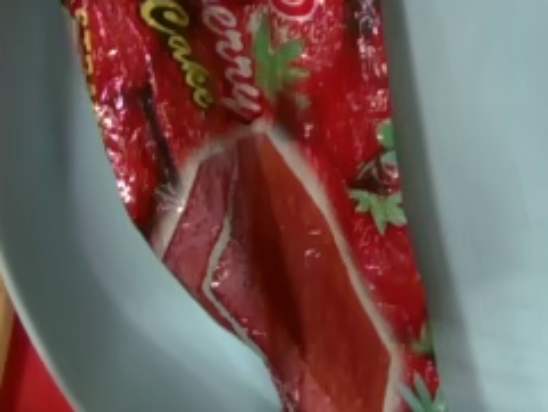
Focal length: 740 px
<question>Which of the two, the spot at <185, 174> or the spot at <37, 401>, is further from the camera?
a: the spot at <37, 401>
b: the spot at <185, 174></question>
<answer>a</answer>
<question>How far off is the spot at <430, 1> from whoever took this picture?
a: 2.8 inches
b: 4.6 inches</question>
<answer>b</answer>
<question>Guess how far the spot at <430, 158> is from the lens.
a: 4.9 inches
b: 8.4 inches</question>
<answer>a</answer>
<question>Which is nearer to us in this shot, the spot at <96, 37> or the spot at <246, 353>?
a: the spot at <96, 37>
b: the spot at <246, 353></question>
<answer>a</answer>
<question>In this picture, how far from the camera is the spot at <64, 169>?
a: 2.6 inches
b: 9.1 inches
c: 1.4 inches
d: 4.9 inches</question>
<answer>d</answer>
